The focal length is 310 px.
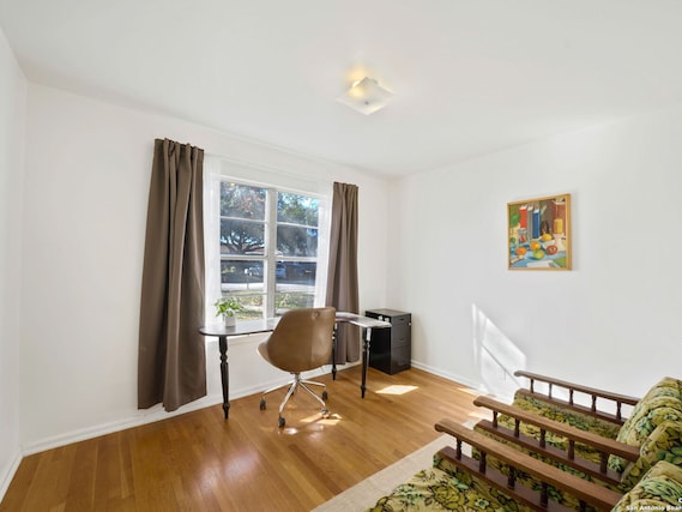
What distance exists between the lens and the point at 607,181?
252cm

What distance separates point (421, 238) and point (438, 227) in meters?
0.27

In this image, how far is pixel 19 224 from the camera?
2.11 meters

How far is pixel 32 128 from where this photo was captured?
7.15ft

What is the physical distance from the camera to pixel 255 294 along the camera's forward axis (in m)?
3.35

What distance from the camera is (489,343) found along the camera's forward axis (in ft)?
10.6

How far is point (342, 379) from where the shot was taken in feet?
11.8

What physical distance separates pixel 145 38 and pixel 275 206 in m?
1.86

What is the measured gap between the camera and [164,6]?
1507 mm

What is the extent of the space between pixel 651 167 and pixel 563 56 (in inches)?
50.5

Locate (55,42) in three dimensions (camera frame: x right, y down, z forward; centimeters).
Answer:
(-159, -119, 177)

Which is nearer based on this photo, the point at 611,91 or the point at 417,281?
the point at 611,91

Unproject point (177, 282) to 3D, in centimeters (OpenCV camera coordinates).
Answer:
(-134, 22, 260)

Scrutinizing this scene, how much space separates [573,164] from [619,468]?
239 centimetres

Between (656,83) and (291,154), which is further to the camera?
(291,154)

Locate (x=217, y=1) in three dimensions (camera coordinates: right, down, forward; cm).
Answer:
(-57, -119, 147)

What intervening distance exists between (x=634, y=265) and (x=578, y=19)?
186 cm

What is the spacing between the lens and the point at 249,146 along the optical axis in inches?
124

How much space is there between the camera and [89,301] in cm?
236

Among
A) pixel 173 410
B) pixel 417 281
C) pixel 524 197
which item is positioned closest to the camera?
pixel 173 410

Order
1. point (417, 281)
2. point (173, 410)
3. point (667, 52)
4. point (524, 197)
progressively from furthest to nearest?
point (417, 281)
point (524, 197)
point (173, 410)
point (667, 52)

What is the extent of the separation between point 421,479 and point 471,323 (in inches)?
93.3
